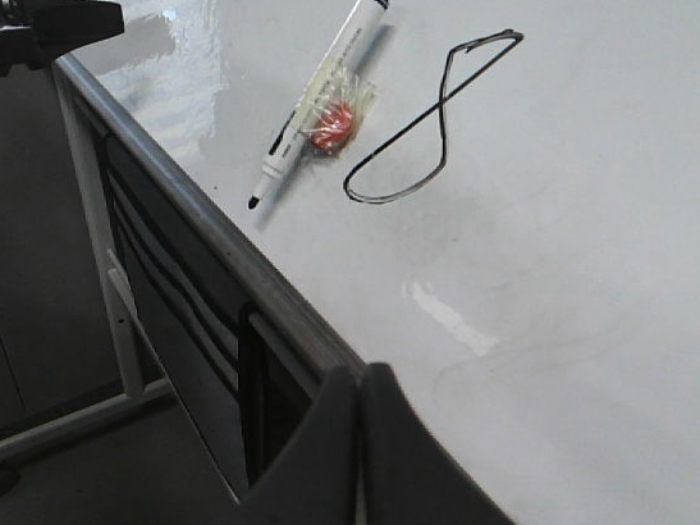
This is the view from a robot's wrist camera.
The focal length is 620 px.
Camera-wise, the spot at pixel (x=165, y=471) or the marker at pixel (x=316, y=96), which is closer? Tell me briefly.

The closer one is the marker at pixel (x=316, y=96).

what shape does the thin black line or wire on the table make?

it makes a long, narrow loop that crosses over itself, a bit like a stretched figure eight.

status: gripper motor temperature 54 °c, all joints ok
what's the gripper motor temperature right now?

the gripper motor is at 54 °c.

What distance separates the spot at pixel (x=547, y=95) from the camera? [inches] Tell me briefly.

It's 10.6 inches away.

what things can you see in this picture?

there's a marker, a small red thing in a clear wrapper, a thin black looped line or wire, a white tabletop with a metal edge, and some dark gripper parts.

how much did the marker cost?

can't tell from the photo

